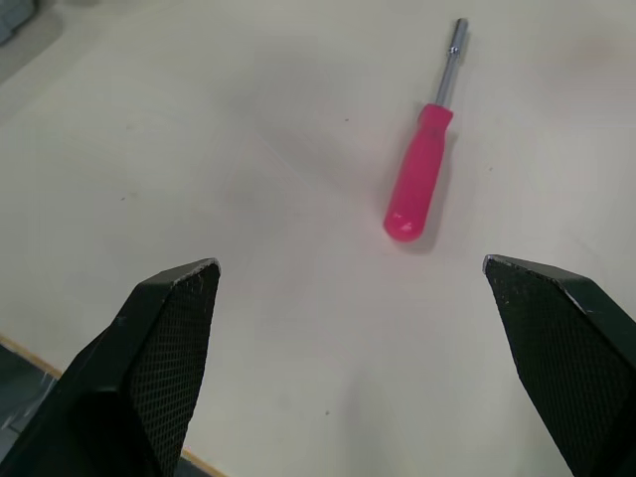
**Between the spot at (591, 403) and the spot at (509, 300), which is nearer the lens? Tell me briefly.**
The spot at (591, 403) is nearer the lens.

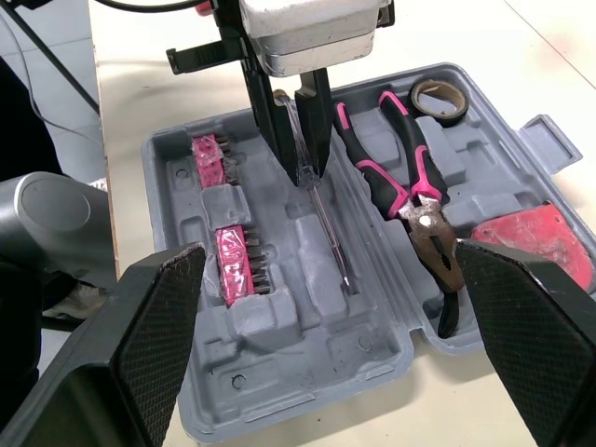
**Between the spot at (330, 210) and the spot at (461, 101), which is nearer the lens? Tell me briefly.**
The spot at (330, 210) is nearer the lens.

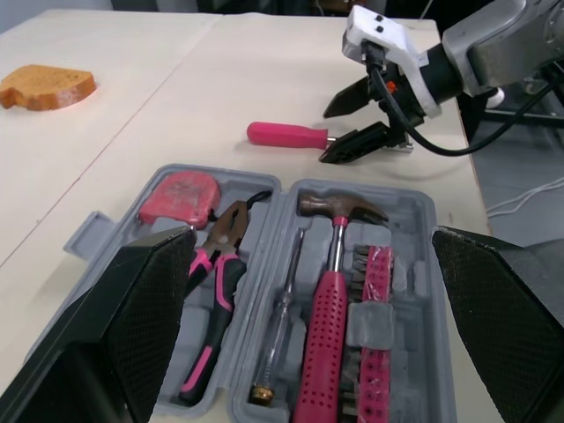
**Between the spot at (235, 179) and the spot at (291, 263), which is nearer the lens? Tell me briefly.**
The spot at (291, 263) is nearer the lens.

